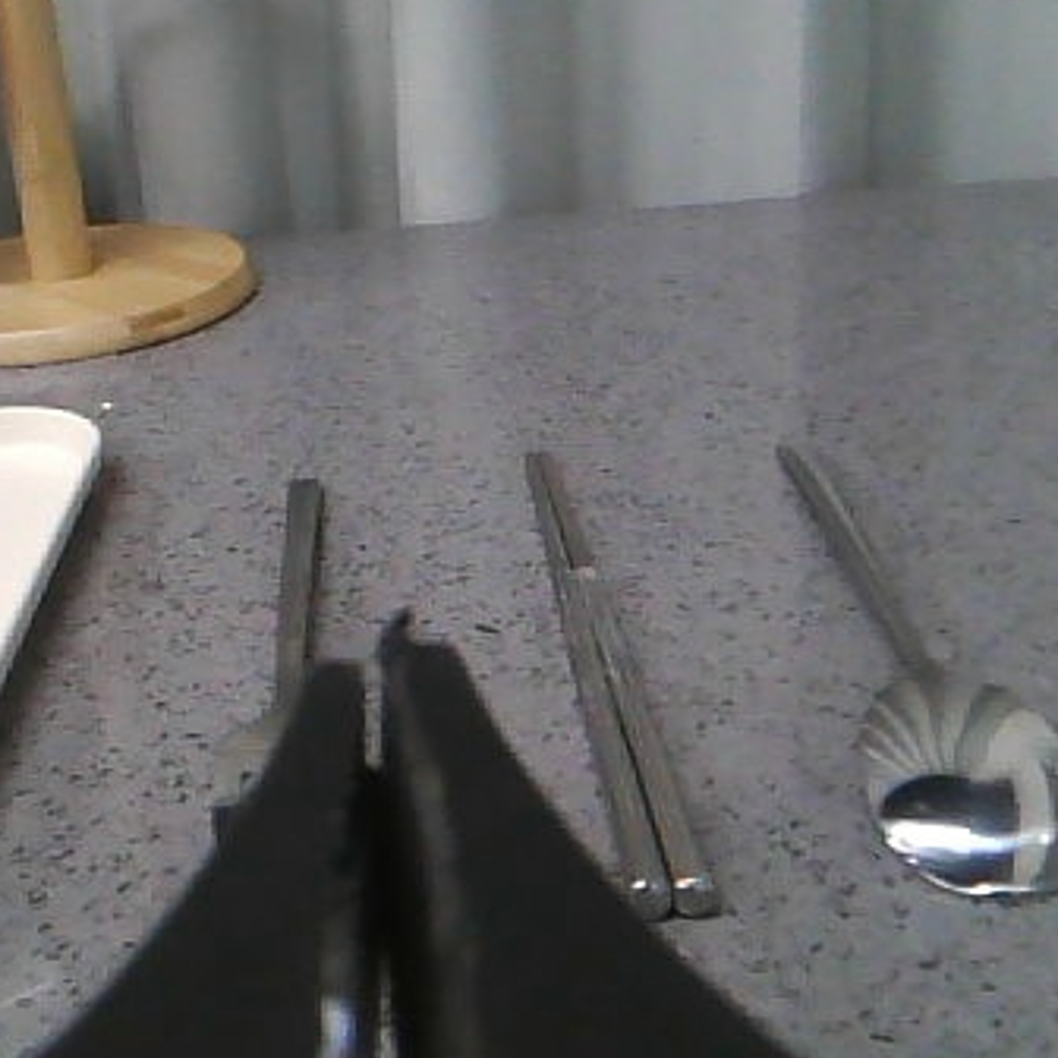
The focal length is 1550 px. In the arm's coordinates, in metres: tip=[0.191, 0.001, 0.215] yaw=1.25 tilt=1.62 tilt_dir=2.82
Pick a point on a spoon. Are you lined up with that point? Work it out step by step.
Spoon: at (977, 788)
Going straight down, the gripper lands: below the image
Gap right in the image: about 0.094 m
Gap up in the image: about 0.139 m
Image right, in the arm's axes = (cos(yaw), sin(yaw)) = (cos(1.25), sin(1.25)) = (0.315, 0.949)
Image up, in the arm's axes = (-sin(yaw), cos(yaw)) = (-0.949, 0.315)
Move = gap right * image right + gap up * image up = 0.094 * (0.315, 0.949) + 0.139 * (-0.949, 0.315) = (-0.102, 0.133) m
Goal = tip + move = (0.191, 0.001) + (-0.102, 0.133) = (0.089, 0.134) m
Length of the move = sqrt((-0.102)^2 + 0.133^2) = 0.168 m
Lined up (within 0.02 m)? 0.168 >= 0.02, so no
